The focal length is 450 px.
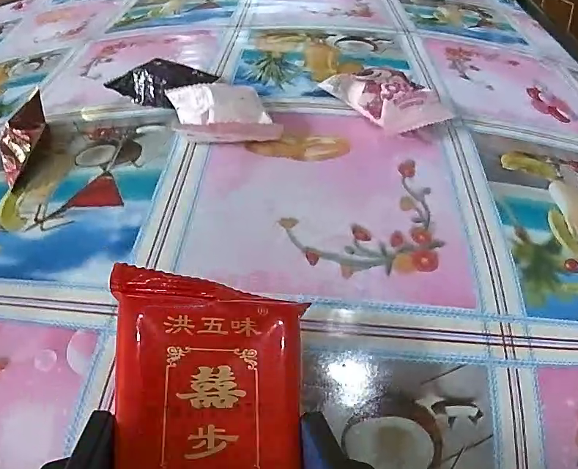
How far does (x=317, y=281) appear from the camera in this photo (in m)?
0.174

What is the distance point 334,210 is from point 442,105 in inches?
3.94

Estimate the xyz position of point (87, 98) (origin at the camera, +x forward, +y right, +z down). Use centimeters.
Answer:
(28.5, -13.6, -10.1)

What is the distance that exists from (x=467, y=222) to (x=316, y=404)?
112 millimetres

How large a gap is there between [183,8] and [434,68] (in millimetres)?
258

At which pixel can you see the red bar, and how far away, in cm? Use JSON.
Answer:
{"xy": [204, 462], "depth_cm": 9.9}

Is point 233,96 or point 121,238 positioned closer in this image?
point 121,238

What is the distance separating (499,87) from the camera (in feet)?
0.973

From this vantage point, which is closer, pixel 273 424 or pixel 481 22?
pixel 273 424

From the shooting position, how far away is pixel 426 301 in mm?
167

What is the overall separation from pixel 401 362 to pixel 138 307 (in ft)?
0.296

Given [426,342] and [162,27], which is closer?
[426,342]

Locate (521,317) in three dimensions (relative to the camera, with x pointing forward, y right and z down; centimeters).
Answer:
(16.3, 9.5, 2.9)

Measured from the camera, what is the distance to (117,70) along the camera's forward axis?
12.37 inches

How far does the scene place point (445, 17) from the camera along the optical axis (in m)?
0.401

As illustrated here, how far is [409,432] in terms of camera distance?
13.2 cm

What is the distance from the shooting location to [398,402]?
0.139 metres

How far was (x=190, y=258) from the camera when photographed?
0.181 meters
